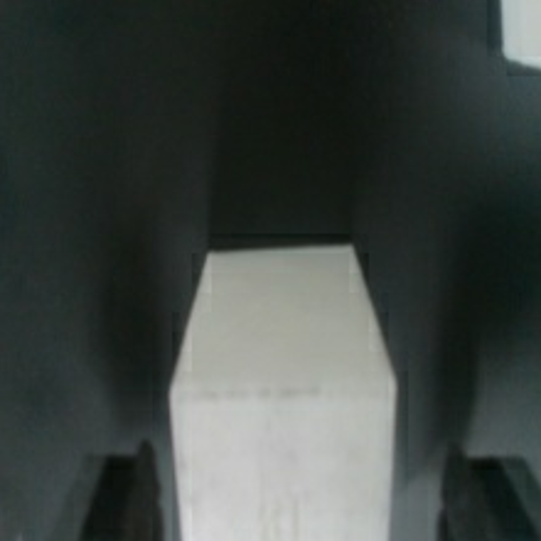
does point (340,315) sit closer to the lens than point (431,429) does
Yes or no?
Yes
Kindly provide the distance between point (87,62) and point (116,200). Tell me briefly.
Best guess: 0.6 in.
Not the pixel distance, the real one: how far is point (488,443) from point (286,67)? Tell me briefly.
Looks like 2.6 in.
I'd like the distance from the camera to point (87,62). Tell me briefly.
Maybe 2.8 in.
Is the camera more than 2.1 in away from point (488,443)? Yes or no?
Yes
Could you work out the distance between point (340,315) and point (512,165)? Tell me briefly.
Close to 1.6 in.
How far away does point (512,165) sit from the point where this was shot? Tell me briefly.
Maybe 2.9 in.
